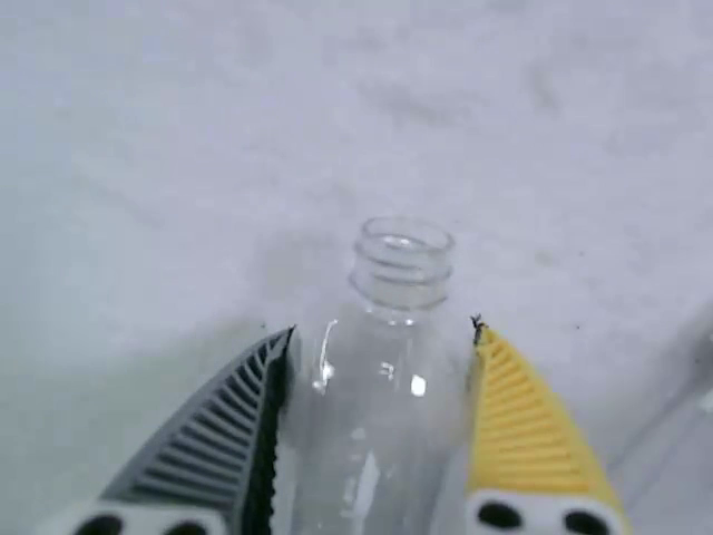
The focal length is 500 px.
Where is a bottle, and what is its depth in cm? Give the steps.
Pixel: (380, 411)
Edges: (308, 375), (463, 378)
Size in pixels = √((463 − 308)² + (378 − 375)²) = 155 px
Actual size ≈ 4.1 cm
Distance from the camera = focal length × actual size / size in pixels = 500 × 4.1 / 155 = 13.2 cm
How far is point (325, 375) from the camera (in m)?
0.134
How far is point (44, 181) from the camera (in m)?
0.117
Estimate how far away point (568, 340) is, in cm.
14.7
